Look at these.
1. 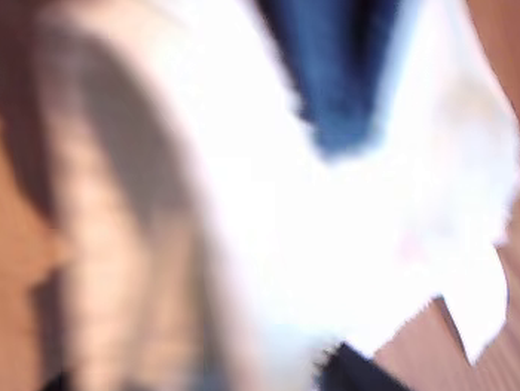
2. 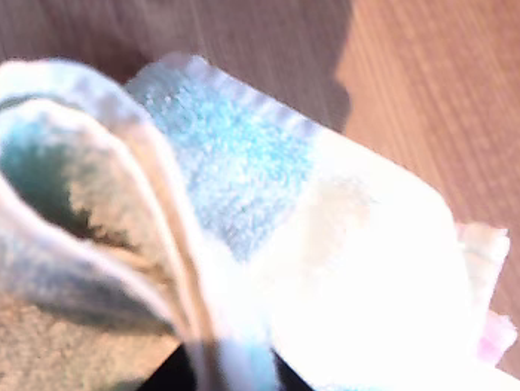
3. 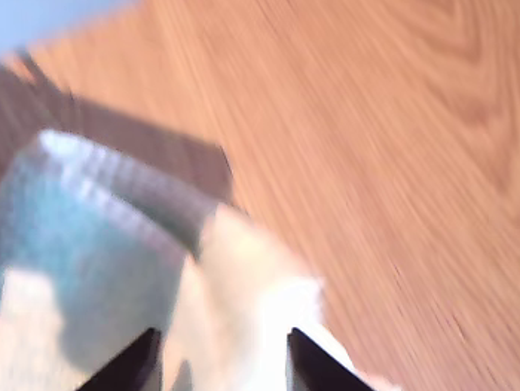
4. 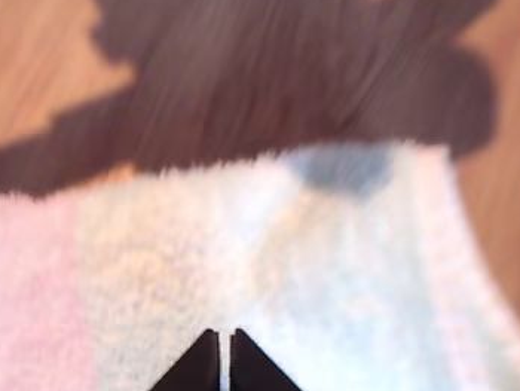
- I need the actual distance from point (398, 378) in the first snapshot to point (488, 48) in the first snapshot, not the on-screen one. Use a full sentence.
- A string stretched from point (398, 378) in the first snapshot to point (488, 48) in the first snapshot would measure 15.6 cm.
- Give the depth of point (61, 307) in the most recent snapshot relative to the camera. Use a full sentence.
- The range from the camera to point (61, 307) in the most recent snapshot is 17.0 cm.
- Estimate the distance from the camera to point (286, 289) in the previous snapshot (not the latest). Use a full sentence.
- The photo places point (286, 289) in the previous snapshot (not the latest) at a depth of 24.2 cm.
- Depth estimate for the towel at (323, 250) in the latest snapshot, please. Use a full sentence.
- Measured from the camera, the towel at (323, 250) in the latest snapshot is 18.7 cm away.
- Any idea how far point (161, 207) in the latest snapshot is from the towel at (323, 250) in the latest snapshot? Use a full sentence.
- The straight-line distance between point (161, 207) in the latest snapshot and the towel at (323, 250) in the latest snapshot is 4.6 cm.
